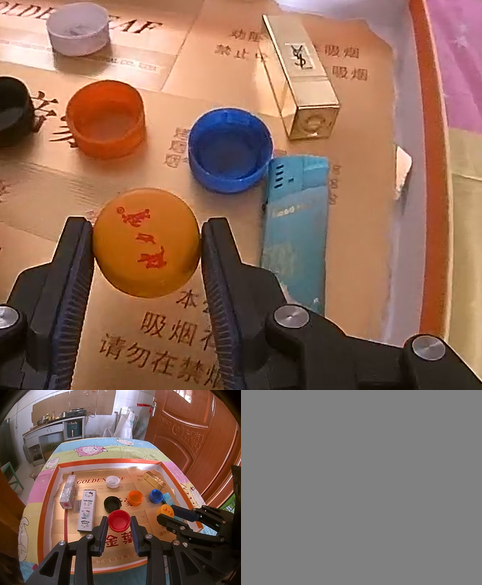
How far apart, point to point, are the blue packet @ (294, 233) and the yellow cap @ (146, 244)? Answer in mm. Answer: approximately 53 millimeters
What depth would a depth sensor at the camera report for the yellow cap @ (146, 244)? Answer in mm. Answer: approximately 117 millimeters
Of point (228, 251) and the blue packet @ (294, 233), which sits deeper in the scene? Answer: the blue packet @ (294, 233)
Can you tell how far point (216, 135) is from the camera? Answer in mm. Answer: approximately 165 millimeters
